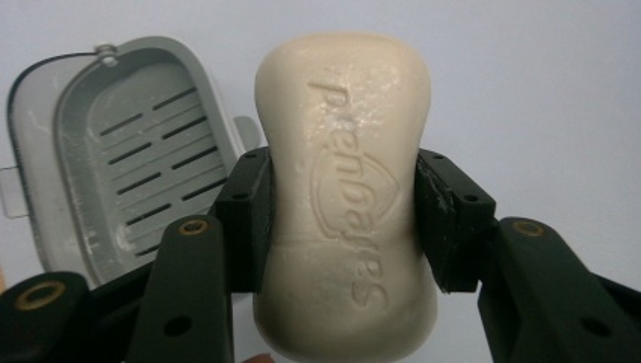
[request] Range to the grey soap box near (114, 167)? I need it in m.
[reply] The grey soap box near (114, 167) sits about 0.16 meters away.
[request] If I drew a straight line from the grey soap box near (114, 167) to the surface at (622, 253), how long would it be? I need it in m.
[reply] roughly 0.29 meters
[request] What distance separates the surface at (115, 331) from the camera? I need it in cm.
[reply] The camera is 6 centimeters from the surface at (115, 331).
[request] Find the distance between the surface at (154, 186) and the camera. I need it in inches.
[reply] Approximately 6 inches.
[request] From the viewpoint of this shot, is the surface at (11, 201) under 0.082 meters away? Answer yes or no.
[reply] no
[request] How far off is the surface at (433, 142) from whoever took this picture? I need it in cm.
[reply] About 21 centimeters from the camera.
